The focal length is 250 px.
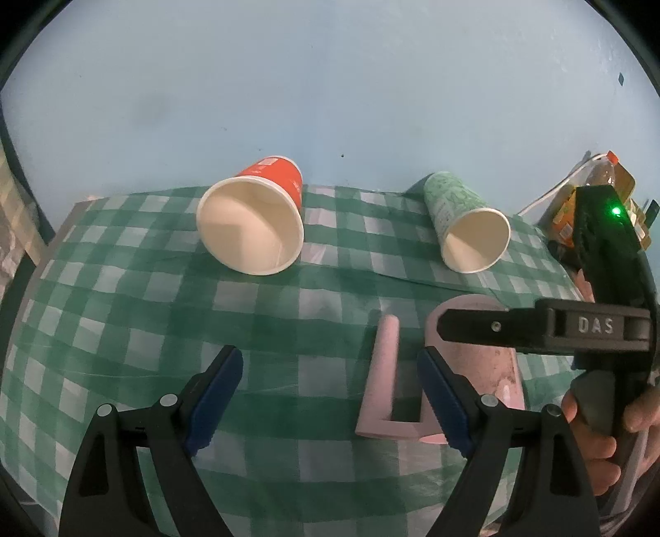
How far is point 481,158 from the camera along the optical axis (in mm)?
300

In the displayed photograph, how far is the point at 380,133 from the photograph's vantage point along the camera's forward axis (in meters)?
0.269

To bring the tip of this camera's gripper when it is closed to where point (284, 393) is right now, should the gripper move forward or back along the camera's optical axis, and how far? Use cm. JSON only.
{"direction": "forward", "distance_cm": 2.7}

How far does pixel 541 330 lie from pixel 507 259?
11.57 inches

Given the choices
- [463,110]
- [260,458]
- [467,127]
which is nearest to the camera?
[260,458]

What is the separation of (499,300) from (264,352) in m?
0.265

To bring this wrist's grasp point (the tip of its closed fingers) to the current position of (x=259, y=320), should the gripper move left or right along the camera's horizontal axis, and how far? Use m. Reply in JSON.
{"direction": "left", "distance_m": 0.052}

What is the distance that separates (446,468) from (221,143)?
0.389 m

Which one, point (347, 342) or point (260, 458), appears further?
point (347, 342)

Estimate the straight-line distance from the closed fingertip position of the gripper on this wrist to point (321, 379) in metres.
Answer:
0.053

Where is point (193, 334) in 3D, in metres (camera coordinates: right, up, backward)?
(-0.102, -0.043, -0.169)

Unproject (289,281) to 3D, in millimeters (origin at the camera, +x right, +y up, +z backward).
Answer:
(-33, -3, -217)

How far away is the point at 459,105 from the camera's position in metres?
0.235

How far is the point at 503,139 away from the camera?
0.884ft

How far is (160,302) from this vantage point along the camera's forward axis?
0.178 metres

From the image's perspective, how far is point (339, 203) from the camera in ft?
0.993

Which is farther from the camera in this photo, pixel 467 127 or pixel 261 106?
pixel 467 127

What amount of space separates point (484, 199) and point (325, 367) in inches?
15.32

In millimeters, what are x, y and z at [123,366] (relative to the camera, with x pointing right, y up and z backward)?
(-156, -67, -138)

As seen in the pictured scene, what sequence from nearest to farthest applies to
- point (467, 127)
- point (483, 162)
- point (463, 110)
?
point (463, 110) < point (467, 127) < point (483, 162)

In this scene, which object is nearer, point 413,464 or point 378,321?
point 413,464

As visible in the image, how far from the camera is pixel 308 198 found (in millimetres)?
298

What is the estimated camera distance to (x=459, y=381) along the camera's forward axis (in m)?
0.079

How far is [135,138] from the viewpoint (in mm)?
209

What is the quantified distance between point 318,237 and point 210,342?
148 mm

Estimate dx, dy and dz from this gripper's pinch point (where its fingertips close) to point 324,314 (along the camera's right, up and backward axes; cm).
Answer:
(-0.3, 0.6, -7.3)

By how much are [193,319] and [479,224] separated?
1.022 feet
